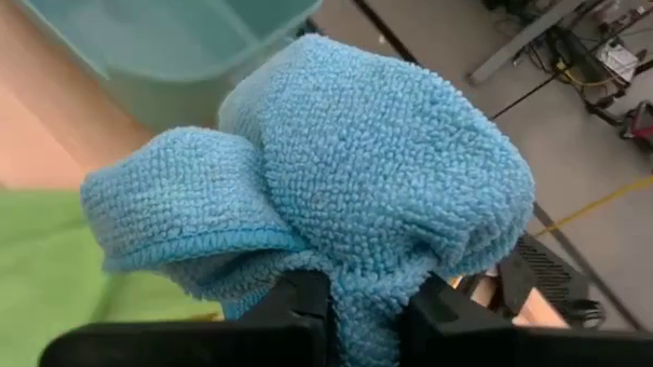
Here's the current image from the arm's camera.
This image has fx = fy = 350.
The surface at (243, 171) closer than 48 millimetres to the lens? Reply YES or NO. NO.
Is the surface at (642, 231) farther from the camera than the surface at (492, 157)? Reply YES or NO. YES.
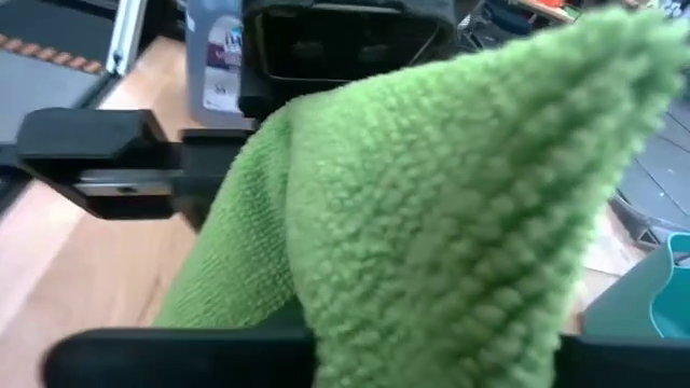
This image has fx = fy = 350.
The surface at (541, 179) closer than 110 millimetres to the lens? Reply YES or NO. YES.
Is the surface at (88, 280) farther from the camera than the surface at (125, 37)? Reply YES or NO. NO.
